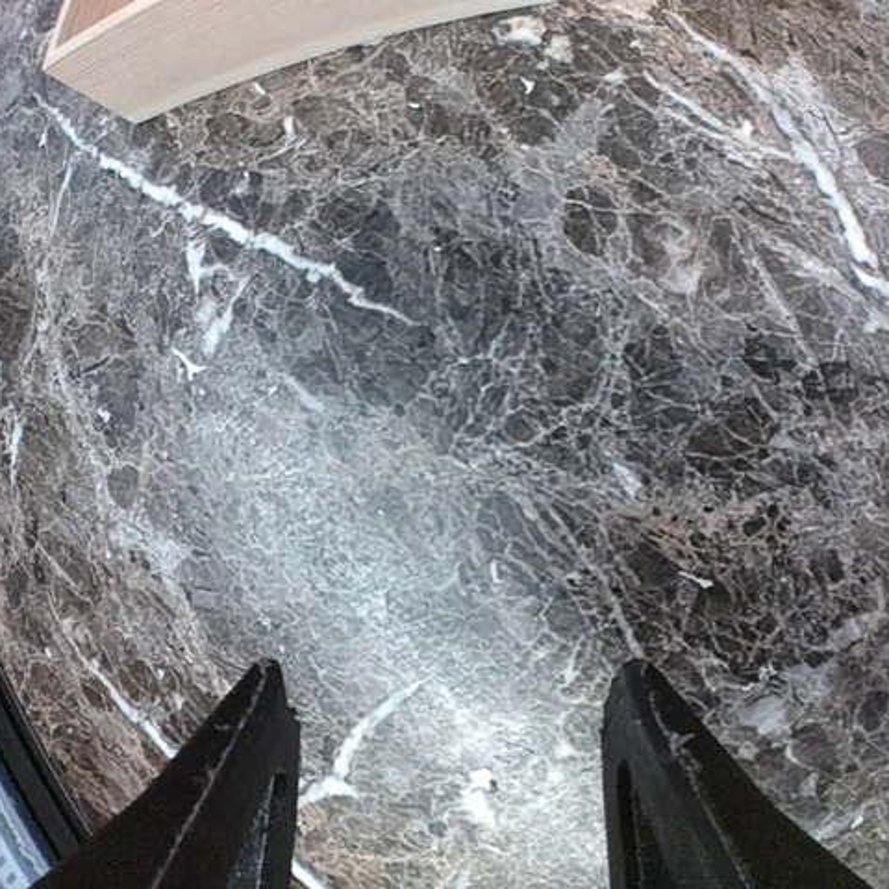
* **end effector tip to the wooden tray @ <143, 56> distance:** 8.6in
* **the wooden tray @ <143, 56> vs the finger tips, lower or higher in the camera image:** higher
